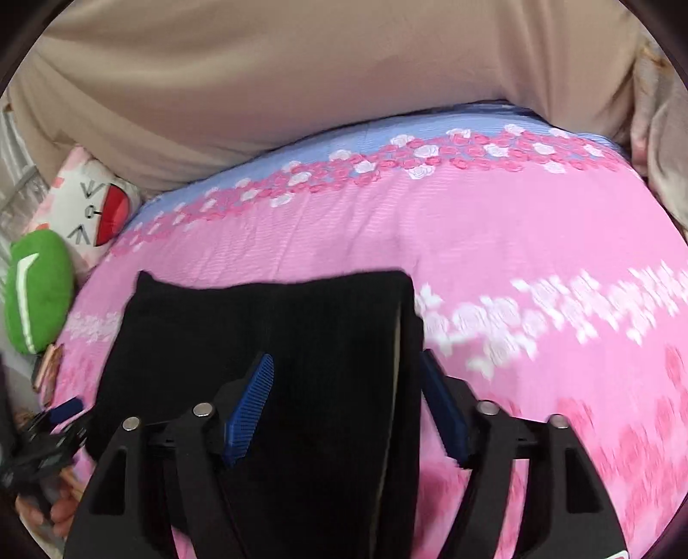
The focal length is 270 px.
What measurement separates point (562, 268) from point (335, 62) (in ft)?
1.19

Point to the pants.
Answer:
[258,327]

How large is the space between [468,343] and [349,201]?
8.40 inches

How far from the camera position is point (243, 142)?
41.4cm

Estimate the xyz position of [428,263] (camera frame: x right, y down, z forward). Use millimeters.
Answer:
(68, -20, 212)

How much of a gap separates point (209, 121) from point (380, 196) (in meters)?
0.34

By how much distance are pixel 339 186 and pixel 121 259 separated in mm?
557

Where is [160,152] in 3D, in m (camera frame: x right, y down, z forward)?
(-0.400, -0.290, 0.414)

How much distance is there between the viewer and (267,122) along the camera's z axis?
1.205 feet

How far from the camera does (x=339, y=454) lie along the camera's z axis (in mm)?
111

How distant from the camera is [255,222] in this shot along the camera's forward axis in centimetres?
33.7

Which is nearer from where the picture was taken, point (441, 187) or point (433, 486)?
point (433, 486)

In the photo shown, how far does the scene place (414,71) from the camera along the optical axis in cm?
27.8

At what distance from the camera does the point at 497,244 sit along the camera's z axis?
202 mm

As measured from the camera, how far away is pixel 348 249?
10.10 inches

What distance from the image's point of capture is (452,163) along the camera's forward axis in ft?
0.96

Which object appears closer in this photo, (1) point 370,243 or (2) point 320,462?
(2) point 320,462

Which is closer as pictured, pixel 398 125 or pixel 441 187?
pixel 441 187
